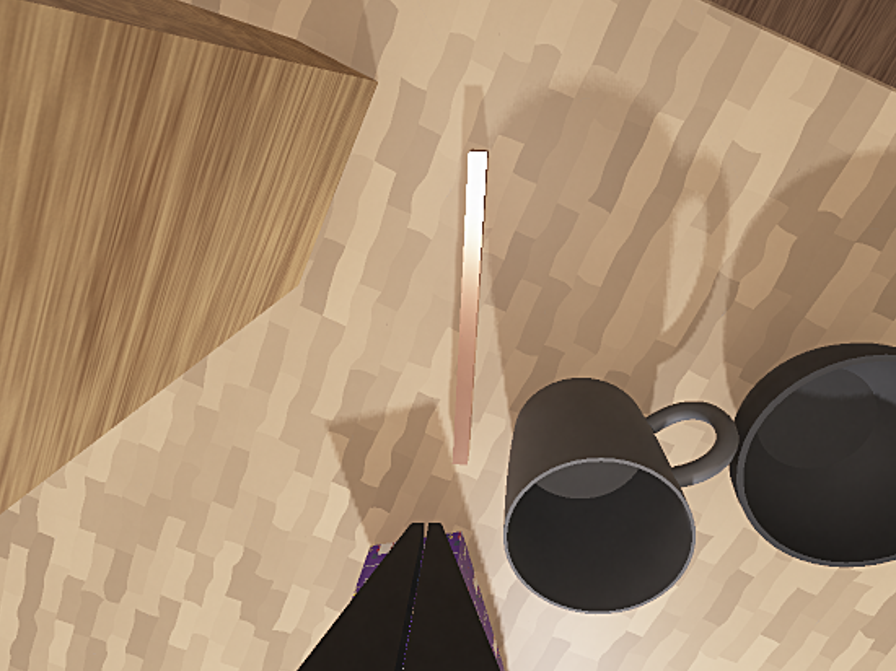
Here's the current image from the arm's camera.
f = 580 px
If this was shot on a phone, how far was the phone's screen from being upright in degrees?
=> 68°
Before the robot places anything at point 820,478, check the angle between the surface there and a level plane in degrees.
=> 40°
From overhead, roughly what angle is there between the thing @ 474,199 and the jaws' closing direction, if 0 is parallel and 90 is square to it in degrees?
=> 87°
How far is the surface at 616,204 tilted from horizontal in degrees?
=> 0°
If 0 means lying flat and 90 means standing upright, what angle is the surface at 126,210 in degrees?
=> 90°
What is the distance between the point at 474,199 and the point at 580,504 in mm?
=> 194 millimeters
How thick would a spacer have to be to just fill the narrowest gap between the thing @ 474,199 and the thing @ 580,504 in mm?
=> 24 millimeters
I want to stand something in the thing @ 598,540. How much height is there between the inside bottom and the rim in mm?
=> 82 millimeters
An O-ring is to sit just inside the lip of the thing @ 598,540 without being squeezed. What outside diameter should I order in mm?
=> 84 millimeters
